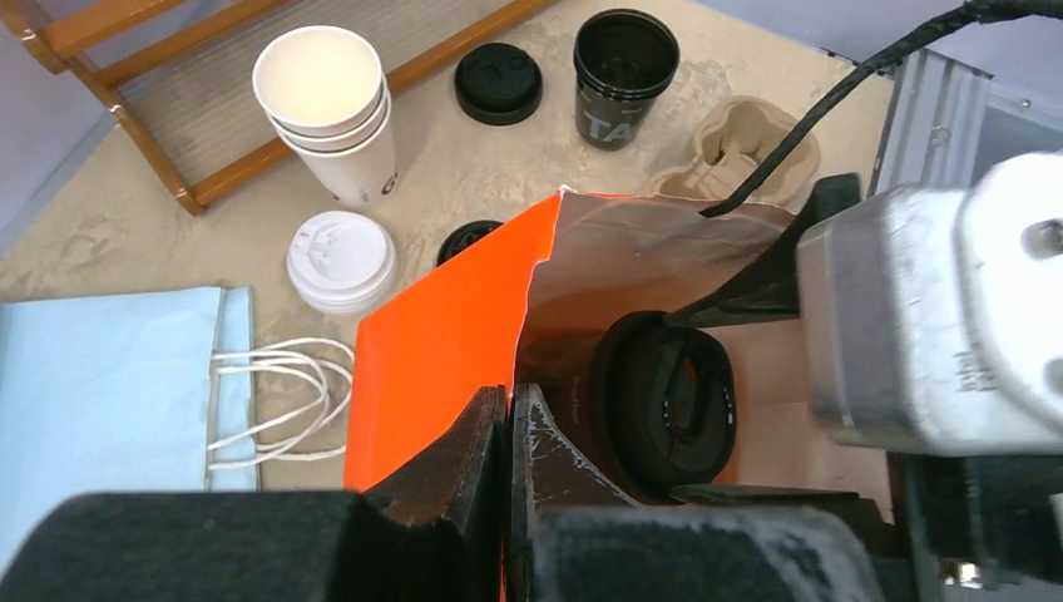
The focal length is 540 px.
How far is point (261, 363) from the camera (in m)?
0.440
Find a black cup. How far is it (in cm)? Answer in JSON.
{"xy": [626, 57], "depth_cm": 48.7}
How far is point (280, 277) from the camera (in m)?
0.473
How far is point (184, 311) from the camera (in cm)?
43.7
